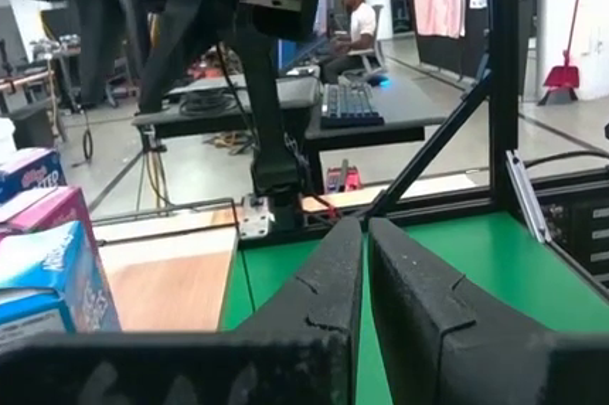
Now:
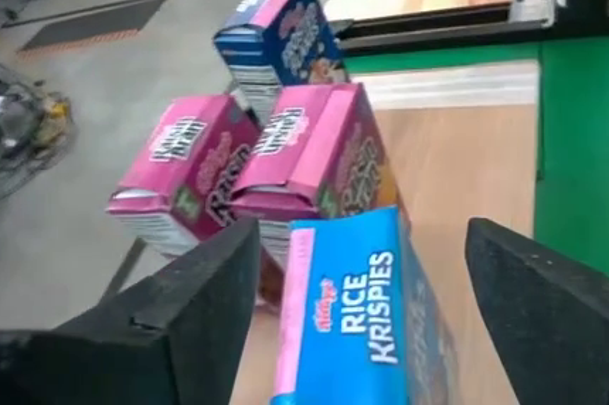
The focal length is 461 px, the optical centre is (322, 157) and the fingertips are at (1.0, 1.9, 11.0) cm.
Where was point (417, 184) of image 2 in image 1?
[134, 306]
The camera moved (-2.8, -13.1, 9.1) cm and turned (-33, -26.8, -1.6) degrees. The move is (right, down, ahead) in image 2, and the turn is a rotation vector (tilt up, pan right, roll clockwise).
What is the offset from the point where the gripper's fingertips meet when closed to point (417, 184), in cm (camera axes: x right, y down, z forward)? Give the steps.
Match in image 1: (134, 306)
Lens distortion: small
With the camera's turn undone = (134, 306) rotated by (33, 26.8, 1.6) degrees = (366, 25)
Parallax in y = 25 - 184 = -159 px
Pixels from centre = 25 - 157 = -132 px
Depth = (focal length * move down - pixels from centre * move ahead) / parallax = (461 * (-13.1) - (-132) * 9.1) / (-159) = (-6039.1 - (-1201.2)) / (-159) = -4837.9 / (-159) = 30.4 cm
Right of the camera = (x - centre x) * depth / focal length = (417 - 322) * 30.4 / 461 = 6.3 cm
Down from the camera = (y - centre y) * depth / focal length = (184 - 157) * 30.4 / 461 = 1.8 cm
From the fingertips = (right, down, depth) - fingertips = (6.3, 1.8, 30.4) - (1.0, 1.9, 11.0) = (5.3, -0.1, 19.4) cm
Between the fingers? no
